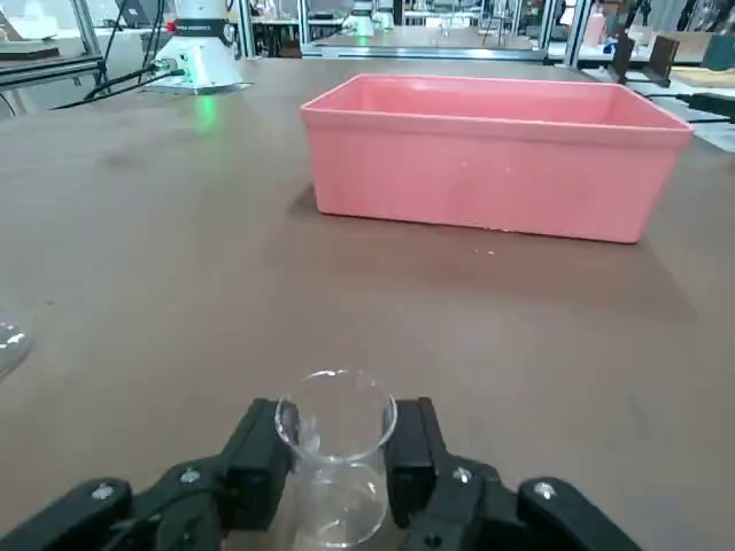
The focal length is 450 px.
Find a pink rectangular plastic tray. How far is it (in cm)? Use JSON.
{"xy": [572, 160], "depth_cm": 35.9}
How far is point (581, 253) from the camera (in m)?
0.378
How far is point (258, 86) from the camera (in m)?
1.116
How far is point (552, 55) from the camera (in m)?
1.959
